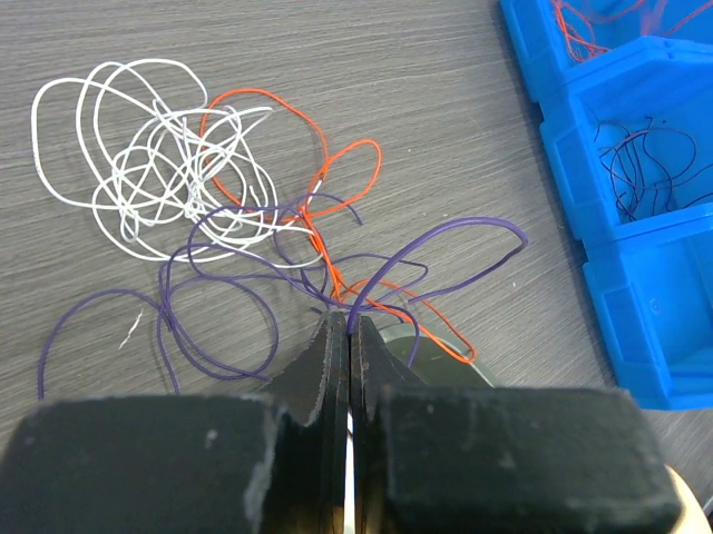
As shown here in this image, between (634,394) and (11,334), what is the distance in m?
0.477

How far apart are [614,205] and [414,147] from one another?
0.621 feet

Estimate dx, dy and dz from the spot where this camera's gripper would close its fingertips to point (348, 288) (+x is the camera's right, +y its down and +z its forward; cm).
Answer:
(-0.4, -0.4, 17.4)

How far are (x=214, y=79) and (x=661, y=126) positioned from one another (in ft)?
1.710

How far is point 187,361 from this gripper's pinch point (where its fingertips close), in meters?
0.161

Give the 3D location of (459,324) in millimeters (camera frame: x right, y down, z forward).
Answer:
(84, 45, 361)

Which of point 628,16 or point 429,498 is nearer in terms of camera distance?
point 429,498

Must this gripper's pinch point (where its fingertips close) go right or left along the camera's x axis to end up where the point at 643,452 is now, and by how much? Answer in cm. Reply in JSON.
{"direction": "right", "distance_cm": 2.4}

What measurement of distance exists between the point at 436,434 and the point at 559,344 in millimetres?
417

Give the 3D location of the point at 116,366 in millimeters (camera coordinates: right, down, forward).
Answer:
(-140, 56, 252)

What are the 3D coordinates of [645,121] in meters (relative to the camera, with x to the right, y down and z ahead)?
(0.352, -0.181, 0.528)

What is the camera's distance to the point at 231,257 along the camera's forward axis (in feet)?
0.963

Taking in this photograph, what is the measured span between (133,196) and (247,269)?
0.085m

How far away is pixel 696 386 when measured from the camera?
37.3 centimetres

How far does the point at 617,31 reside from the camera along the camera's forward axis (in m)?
0.555

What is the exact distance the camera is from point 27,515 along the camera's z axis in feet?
0.095

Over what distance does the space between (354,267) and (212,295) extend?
105 millimetres

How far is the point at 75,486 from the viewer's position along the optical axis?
30mm

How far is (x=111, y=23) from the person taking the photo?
292 mm

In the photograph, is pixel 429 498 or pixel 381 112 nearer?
pixel 429 498

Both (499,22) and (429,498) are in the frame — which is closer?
(429,498)

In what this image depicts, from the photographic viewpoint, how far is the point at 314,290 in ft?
1.027

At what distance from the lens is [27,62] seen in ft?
0.871

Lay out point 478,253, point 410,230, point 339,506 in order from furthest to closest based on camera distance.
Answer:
point 478,253 > point 410,230 > point 339,506

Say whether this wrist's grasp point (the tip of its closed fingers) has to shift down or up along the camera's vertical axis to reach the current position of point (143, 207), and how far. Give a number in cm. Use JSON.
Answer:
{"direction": "up", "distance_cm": 5.8}

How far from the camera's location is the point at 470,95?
42.5cm

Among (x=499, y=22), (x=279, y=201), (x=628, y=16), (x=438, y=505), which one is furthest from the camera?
(x=628, y=16)
